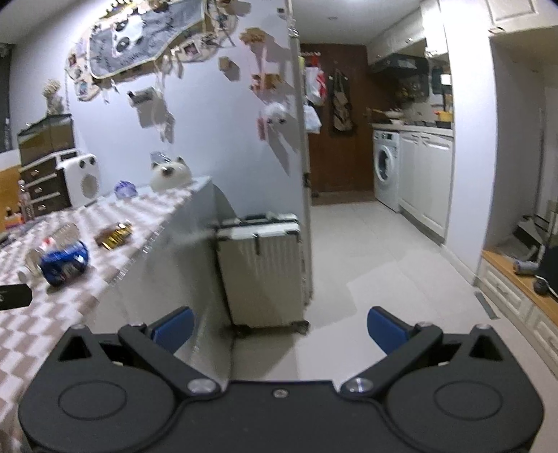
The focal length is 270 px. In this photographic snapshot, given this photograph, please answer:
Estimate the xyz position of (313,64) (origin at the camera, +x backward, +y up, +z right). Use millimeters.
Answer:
(-2807, 1959, 407)

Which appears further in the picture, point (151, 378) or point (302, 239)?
point (302, 239)

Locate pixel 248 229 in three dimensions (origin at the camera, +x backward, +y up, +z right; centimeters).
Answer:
(-113.2, -1.0, -12.8)

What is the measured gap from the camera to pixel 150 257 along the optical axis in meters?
0.525

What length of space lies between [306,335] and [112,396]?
4.326 ft

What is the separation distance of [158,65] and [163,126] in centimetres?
31.5

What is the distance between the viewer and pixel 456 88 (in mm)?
1319

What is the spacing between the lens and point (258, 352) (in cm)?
116.2

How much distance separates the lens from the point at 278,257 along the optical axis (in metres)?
1.108

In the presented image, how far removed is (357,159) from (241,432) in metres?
3.519

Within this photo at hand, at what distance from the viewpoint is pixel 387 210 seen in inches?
110.38

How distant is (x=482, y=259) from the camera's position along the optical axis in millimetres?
1301

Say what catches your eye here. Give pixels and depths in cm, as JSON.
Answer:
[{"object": "can", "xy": [63, 262], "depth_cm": 36.8}, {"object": "washing machine", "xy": [385, 169], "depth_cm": 278.8}]

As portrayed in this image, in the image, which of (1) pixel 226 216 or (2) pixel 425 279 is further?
(2) pixel 425 279

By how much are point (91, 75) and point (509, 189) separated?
2418mm

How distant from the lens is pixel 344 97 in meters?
2.998

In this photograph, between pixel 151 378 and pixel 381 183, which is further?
pixel 381 183

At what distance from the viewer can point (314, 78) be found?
265.6 cm
